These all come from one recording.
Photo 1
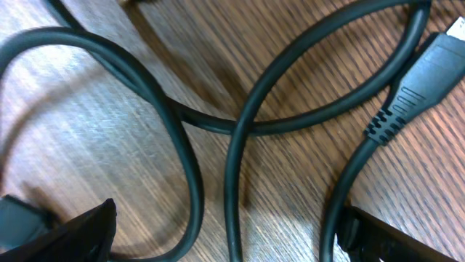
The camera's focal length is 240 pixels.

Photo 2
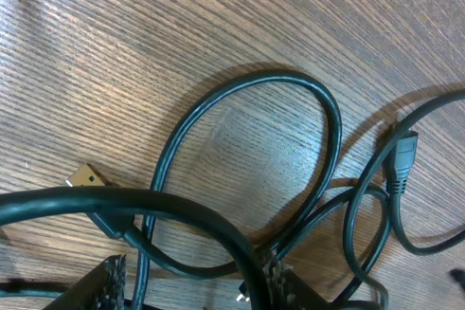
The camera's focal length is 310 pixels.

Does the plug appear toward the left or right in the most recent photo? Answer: right
